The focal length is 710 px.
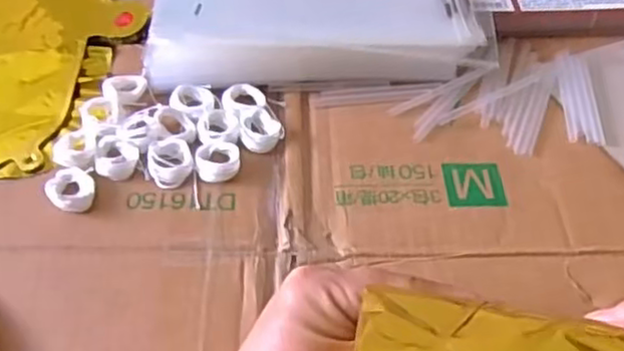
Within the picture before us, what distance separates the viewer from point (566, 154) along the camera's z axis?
1.419ft

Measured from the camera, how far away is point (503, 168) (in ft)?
1.41

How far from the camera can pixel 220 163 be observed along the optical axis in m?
0.42

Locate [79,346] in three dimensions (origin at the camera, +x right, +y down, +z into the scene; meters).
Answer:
(-0.117, 0.086, 0.352)

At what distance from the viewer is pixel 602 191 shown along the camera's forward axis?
16.26 inches

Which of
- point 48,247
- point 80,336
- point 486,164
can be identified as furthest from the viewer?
point 486,164

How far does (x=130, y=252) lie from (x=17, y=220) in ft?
0.24

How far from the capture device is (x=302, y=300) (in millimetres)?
282

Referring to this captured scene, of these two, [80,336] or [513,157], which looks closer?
[80,336]

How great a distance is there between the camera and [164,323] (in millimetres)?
360

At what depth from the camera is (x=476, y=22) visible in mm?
478

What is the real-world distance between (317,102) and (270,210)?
0.304ft

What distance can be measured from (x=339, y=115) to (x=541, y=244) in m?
0.15

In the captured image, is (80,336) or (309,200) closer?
(80,336)

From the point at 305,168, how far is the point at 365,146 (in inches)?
1.62

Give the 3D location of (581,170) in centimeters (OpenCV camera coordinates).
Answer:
(15.8, -0.3, 42.3)

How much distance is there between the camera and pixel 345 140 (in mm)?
443

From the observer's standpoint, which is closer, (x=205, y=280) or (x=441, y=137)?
(x=205, y=280)

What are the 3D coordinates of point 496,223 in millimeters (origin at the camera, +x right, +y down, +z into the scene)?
(103, 26, 402)

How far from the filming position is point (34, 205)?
16.13 inches

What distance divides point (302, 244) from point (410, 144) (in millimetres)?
100

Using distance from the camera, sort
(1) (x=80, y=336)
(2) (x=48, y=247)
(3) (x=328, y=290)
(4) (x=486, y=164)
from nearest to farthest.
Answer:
(3) (x=328, y=290)
(1) (x=80, y=336)
(2) (x=48, y=247)
(4) (x=486, y=164)

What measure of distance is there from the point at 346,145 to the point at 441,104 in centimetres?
7.2
